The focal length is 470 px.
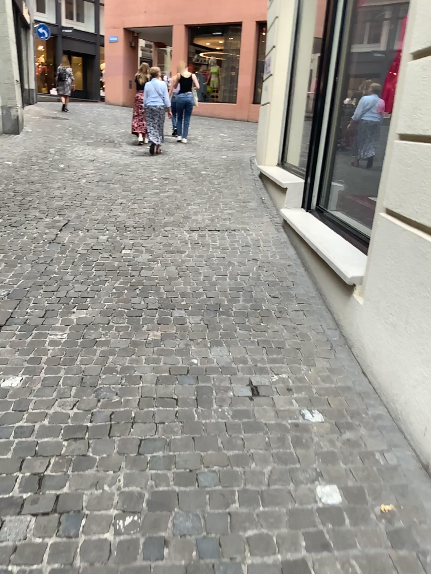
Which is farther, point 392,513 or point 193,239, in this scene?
point 193,239

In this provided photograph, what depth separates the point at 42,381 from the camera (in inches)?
95.1

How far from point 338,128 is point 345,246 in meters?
1.73

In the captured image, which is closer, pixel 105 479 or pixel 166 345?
pixel 105 479

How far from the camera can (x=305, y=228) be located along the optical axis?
4.20m

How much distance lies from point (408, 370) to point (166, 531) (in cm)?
127

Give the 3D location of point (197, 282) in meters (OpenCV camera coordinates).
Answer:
(-0.13, 0.01, 3.71)

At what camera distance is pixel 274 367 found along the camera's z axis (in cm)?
264

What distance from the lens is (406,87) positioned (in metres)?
2.28

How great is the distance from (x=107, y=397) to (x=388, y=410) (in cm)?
136

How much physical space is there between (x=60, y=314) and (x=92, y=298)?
0.30 meters

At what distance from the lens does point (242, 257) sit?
4230 millimetres

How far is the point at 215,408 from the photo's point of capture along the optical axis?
227 cm

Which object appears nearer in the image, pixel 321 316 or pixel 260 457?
pixel 260 457

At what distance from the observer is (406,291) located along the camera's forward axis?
87.5 inches

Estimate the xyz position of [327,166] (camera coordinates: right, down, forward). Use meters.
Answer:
(1.14, -1.15, 4.75)

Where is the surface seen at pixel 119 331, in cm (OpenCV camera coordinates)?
(-60, 32, 295)

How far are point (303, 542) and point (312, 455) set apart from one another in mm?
448

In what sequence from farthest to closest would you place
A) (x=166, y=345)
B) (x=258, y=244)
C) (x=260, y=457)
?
(x=258, y=244) → (x=166, y=345) → (x=260, y=457)

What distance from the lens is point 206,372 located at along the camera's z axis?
2.57 metres

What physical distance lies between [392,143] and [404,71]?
0.34m

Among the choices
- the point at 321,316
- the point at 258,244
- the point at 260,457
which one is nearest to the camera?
the point at 260,457

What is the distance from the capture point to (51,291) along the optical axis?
3.47 meters
